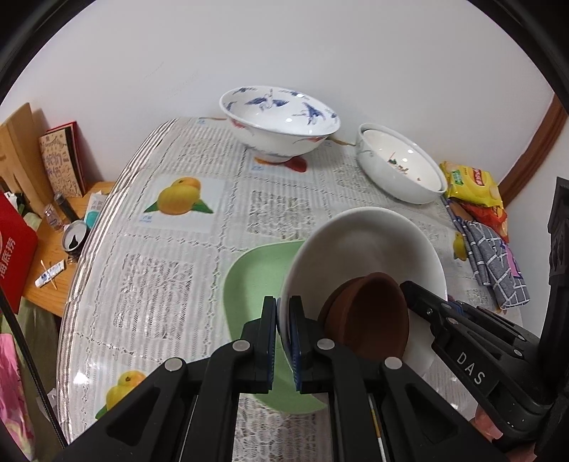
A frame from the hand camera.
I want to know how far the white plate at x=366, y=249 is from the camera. Around 14.4 cm.
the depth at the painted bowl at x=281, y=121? Around 34.1 cm.
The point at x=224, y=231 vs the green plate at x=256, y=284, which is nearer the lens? The green plate at x=256, y=284.
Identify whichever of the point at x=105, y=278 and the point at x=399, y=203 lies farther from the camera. The point at x=399, y=203.
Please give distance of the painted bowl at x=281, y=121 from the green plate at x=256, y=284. Around 29.7 cm.
